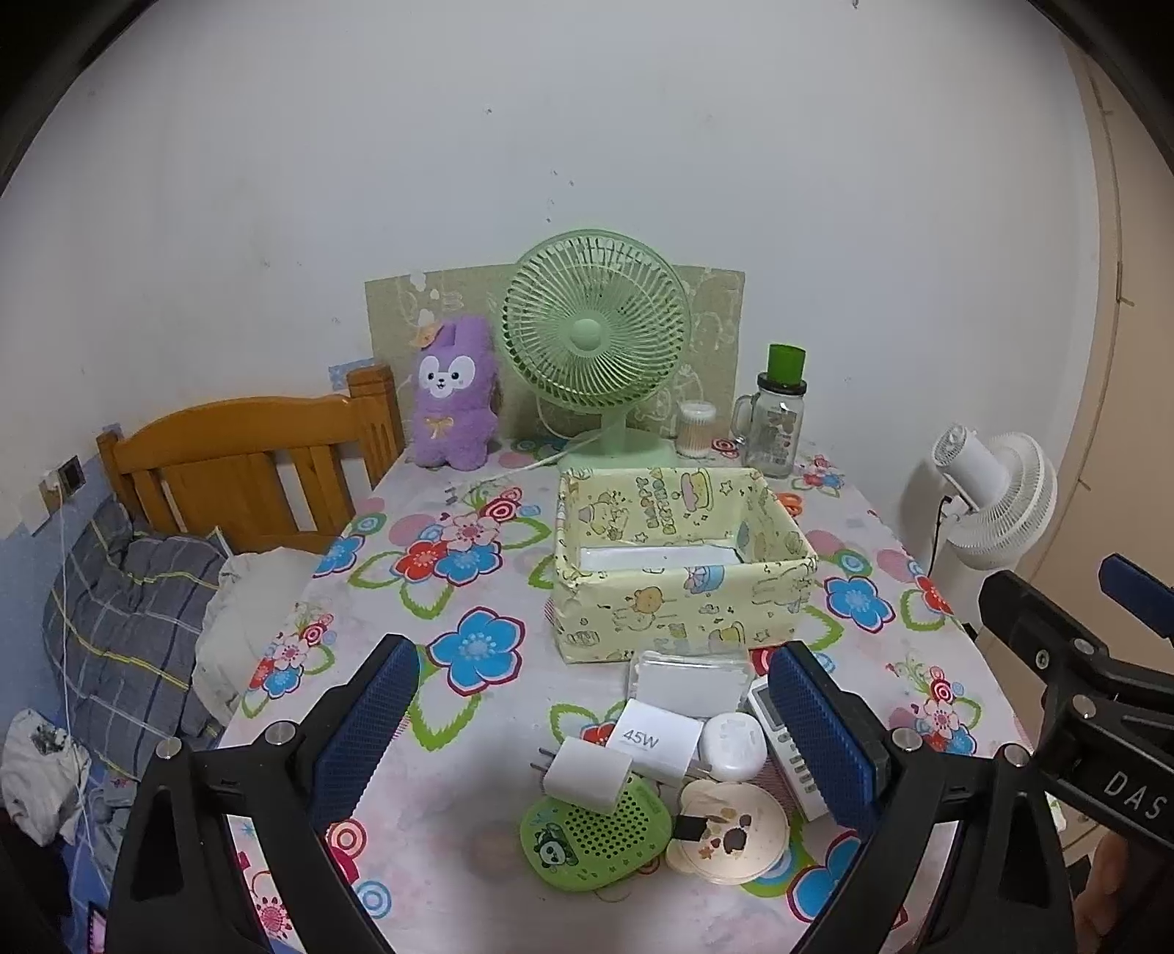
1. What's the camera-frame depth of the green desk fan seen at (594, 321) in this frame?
0.436 m
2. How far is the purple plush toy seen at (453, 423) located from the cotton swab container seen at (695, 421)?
0.352 m
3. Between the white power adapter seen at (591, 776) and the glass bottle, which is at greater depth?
the glass bottle
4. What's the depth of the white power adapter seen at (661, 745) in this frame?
0.264 m
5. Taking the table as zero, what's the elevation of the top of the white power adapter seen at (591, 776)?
0.034 m
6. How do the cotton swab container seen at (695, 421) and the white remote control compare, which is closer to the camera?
the white remote control
